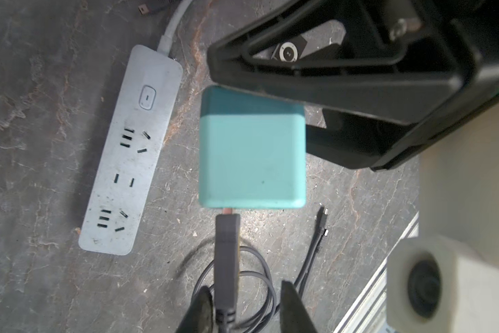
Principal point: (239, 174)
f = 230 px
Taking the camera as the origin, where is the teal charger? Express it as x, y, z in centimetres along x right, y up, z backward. (0.3, 0.4, -8.5)
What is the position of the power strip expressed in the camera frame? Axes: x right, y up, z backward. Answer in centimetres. (-10.0, 1.8, -20.0)
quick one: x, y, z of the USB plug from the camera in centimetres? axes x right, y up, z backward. (-0.6, -2.9, -8.8)
